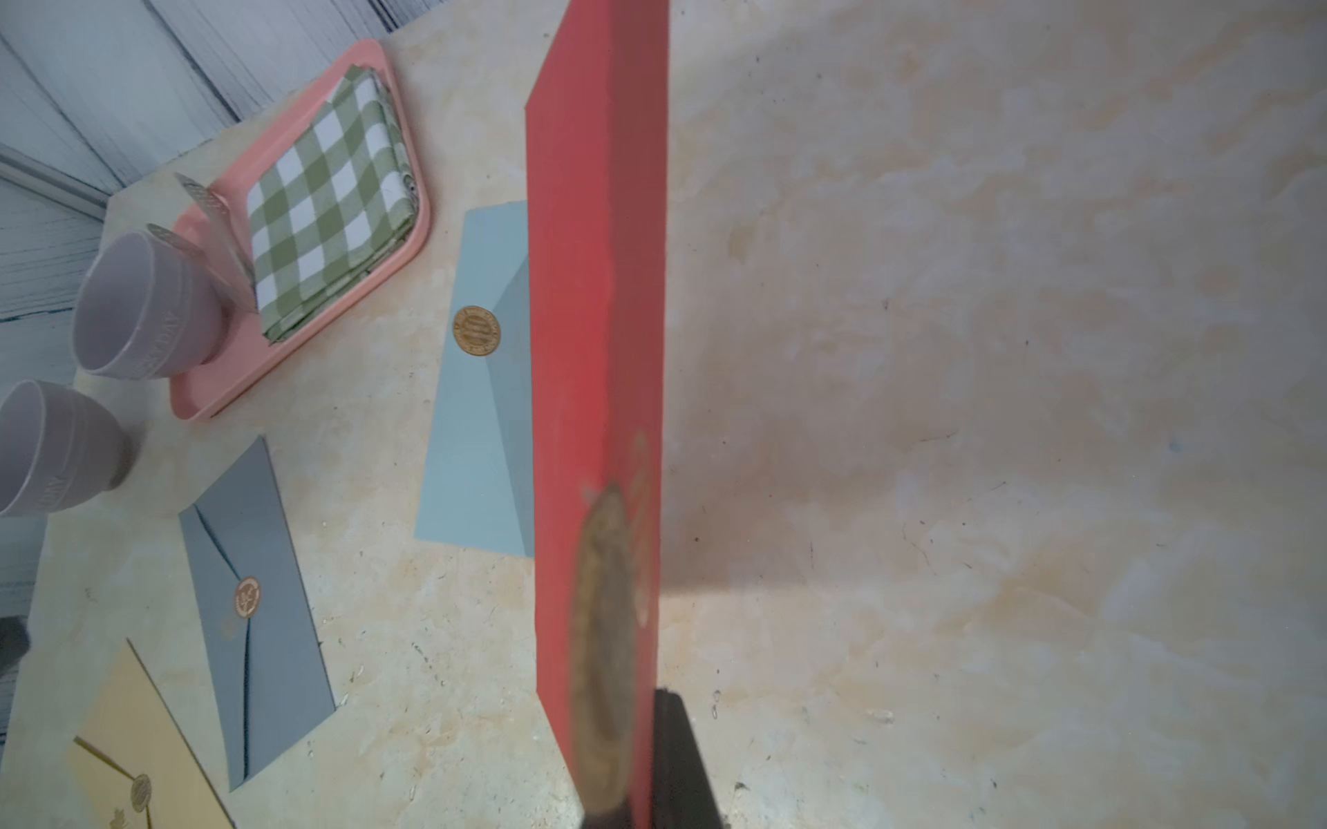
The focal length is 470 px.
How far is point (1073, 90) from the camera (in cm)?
20.8
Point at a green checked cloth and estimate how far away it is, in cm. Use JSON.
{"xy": [334, 205], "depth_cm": 36.7}
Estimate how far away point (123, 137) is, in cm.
50.9
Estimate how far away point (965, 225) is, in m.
0.215
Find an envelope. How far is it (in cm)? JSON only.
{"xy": [260, 637], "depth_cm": 34.0}
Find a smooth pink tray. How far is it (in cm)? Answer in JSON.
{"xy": [204, 389], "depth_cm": 41.1}
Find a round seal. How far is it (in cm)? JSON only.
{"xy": [477, 329], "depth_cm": 24.1}
